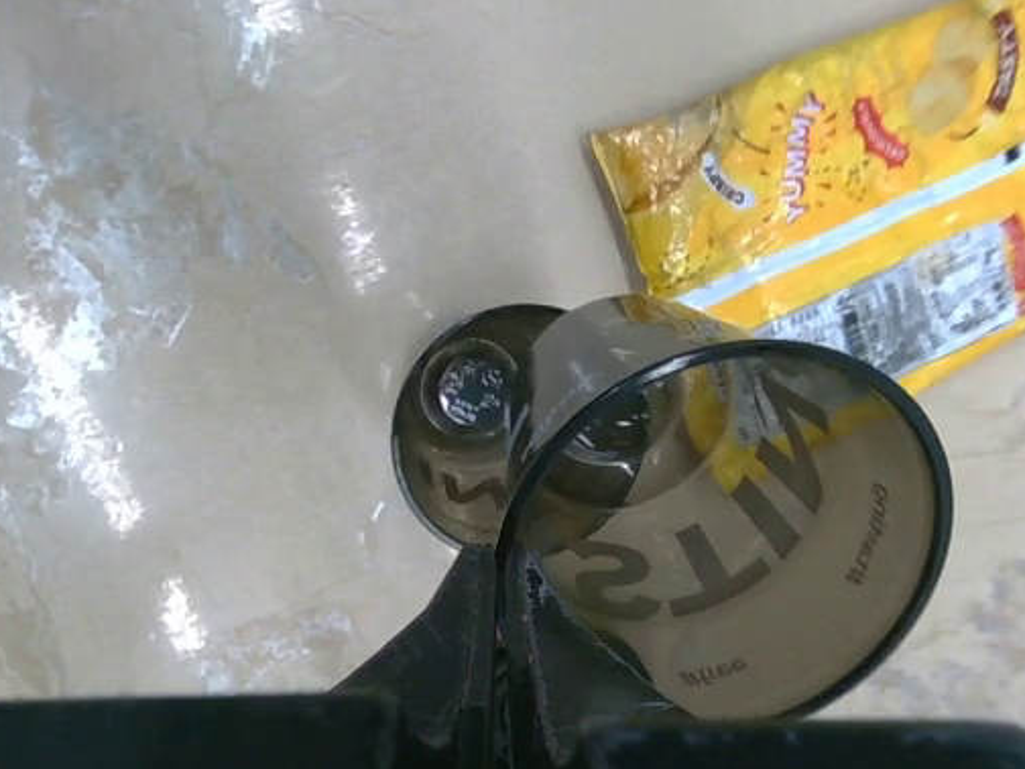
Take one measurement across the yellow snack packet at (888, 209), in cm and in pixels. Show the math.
True span ≈ 15.5 cm
Edges: (827, 49), (950, 368)
Span in the image = √((950 - 827)² + (368 - 49)²) = 342 px
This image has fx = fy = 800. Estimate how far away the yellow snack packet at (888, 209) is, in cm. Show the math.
Depth = focal length × true span / span in the image = 800 × 15.5 / 342 = 36.3 cm
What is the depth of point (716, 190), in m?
0.336
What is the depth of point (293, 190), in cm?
31.9
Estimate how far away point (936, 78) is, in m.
0.340
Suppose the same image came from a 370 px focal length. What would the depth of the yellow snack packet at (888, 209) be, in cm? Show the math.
Depth = focal length × true span / span in the image = 370 × 15.5 / 342 = 16.8 cm
